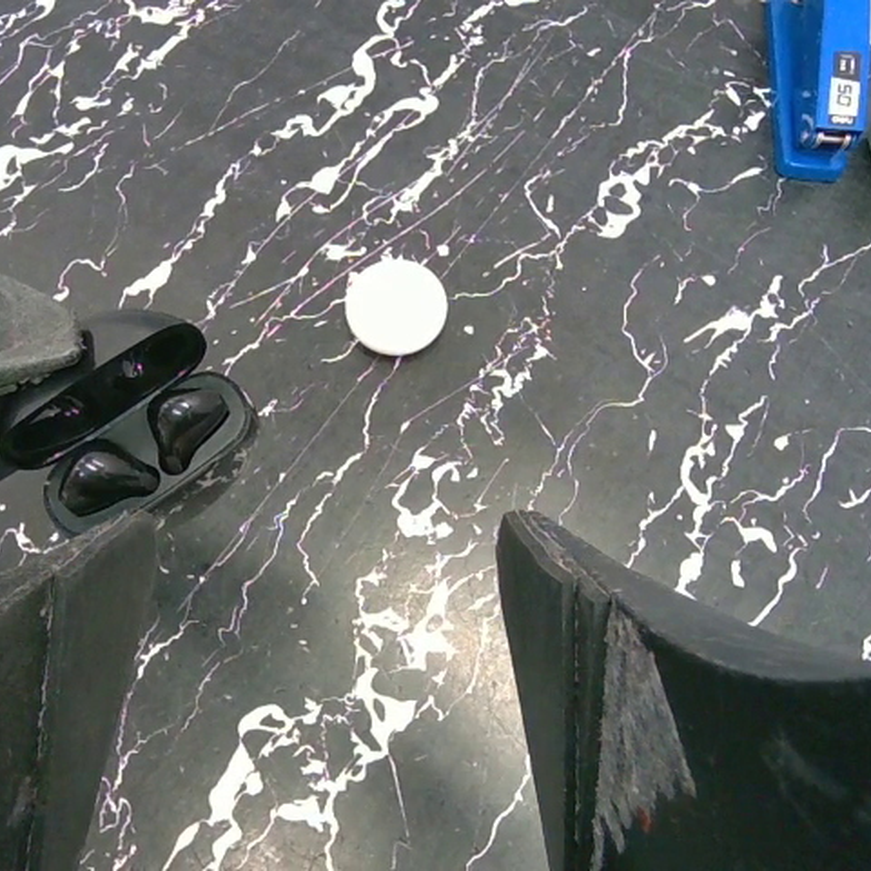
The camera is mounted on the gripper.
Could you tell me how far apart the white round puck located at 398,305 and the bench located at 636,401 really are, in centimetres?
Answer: They're about 12.3 centimetres apart.
